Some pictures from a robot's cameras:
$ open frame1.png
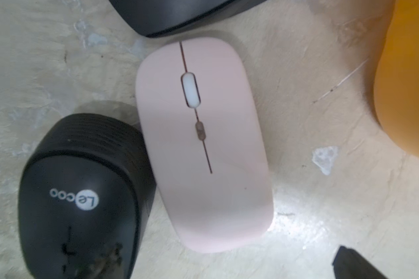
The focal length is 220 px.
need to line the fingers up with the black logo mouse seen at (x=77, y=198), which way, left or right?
left
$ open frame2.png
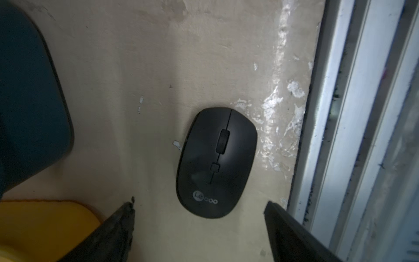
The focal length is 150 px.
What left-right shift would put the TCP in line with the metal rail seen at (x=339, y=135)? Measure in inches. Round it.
4in to the right
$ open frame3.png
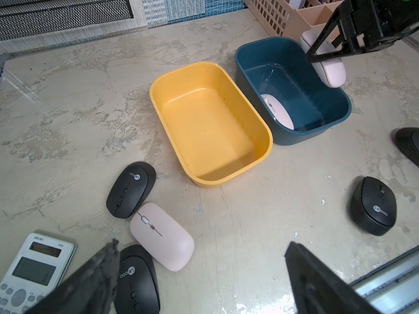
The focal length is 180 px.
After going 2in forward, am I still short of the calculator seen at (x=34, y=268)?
yes
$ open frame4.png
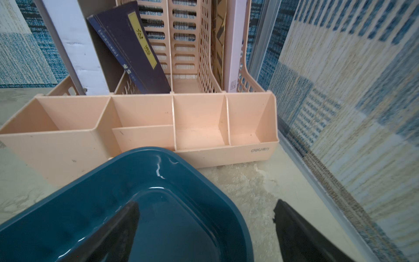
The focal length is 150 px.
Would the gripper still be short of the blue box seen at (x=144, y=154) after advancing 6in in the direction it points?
no
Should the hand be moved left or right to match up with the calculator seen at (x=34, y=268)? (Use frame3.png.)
left
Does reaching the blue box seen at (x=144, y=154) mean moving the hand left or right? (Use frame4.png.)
left
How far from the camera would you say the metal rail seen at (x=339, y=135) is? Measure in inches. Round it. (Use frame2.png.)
approximately 5in
